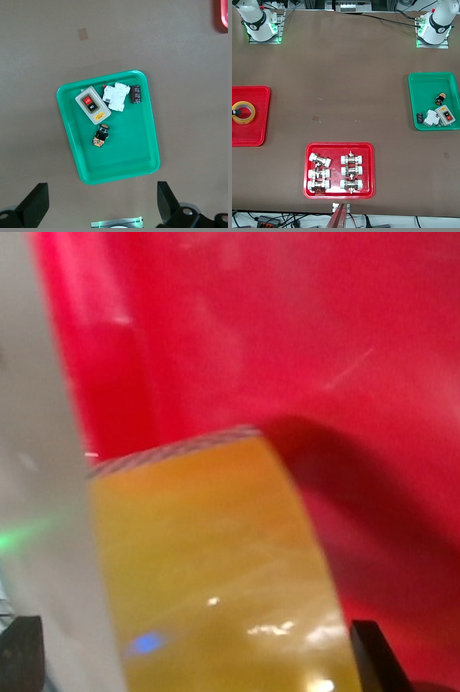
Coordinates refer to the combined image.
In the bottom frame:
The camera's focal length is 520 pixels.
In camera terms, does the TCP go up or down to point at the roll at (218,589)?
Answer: Up in the wrist-cam view.
